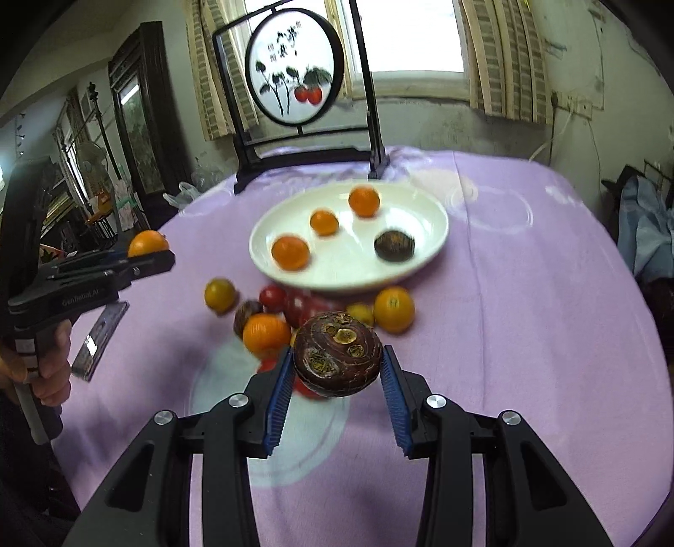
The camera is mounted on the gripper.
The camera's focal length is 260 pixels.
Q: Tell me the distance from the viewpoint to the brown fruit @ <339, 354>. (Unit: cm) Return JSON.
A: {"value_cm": 10.6}
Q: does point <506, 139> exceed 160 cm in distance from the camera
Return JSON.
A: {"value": false}
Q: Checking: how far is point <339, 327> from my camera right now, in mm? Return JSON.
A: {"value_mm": 116}
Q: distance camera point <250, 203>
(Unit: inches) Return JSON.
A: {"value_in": 19.5}
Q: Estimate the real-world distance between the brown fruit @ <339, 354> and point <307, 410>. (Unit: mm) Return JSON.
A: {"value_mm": 111}
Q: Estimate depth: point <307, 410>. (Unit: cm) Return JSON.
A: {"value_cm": 18.8}
